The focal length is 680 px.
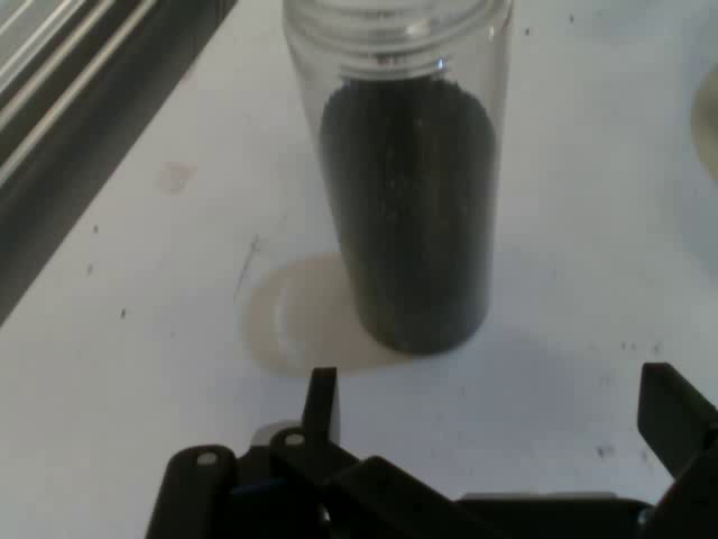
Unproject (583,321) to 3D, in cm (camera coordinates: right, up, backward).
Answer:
(10.0, -2.4, -30.5)

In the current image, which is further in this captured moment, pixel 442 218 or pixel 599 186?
pixel 599 186

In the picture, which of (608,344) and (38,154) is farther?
(38,154)

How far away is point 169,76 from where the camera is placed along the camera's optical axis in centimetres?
76.6

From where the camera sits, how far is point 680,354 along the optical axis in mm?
290

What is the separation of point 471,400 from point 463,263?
6.7 cm

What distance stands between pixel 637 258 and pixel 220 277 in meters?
0.204

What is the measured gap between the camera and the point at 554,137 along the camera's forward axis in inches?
14.48

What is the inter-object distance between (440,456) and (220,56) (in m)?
0.300

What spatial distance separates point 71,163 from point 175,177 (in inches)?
11.75

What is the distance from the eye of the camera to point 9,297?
1.848 ft

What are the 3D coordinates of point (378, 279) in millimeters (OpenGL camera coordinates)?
(7, -4, -263)

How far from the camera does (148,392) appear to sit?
1.049ft

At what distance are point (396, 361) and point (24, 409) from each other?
0.178 meters

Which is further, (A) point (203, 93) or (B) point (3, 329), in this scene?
(A) point (203, 93)

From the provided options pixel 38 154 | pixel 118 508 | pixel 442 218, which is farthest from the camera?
pixel 38 154

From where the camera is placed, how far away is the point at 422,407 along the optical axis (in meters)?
0.295

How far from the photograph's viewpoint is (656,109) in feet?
1.205

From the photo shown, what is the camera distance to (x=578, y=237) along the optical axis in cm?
33.0

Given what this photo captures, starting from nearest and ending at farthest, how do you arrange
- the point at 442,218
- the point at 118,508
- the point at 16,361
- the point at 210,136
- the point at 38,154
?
the point at 442,218, the point at 118,508, the point at 16,361, the point at 210,136, the point at 38,154

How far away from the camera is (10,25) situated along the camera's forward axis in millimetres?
507

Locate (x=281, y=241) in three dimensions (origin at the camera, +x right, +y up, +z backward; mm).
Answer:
(-42, 14, -357)

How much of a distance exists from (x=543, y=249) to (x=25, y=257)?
1.462 feet
